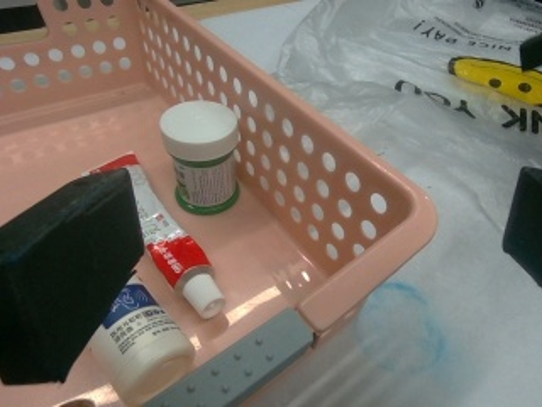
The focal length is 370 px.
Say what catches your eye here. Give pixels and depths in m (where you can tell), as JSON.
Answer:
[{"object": "green label", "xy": [200, 153], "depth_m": 0.190}, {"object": "crumpled clear plastic bag", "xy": [419, 51]}, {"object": "blue label", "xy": [136, 338], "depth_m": 0.143}, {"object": "red-and-white tube", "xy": [166, 243], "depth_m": 0.189}, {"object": "pink perforated basket", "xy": [370, 195], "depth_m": 0.146}]

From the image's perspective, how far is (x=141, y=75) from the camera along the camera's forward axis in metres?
0.32

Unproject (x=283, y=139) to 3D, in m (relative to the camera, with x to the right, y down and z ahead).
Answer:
(0.007, -0.031, 0.182)

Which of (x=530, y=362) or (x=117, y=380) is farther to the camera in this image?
(x=530, y=362)

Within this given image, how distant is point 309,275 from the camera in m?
0.20

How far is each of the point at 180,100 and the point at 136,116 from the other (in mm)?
41

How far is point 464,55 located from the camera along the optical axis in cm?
38.8

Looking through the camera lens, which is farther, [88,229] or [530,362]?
[530,362]

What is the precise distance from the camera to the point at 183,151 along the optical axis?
19.1cm

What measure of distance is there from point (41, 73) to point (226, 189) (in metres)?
0.17

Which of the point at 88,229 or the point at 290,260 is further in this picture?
the point at 290,260

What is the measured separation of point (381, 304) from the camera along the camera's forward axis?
18.8 cm

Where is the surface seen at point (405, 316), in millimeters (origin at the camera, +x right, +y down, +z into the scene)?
(70, 58, 184)

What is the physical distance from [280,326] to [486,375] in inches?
5.18

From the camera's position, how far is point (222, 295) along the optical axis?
6.81 inches

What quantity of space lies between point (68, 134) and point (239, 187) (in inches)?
5.26

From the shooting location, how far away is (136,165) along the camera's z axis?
0.776ft

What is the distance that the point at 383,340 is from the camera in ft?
0.57
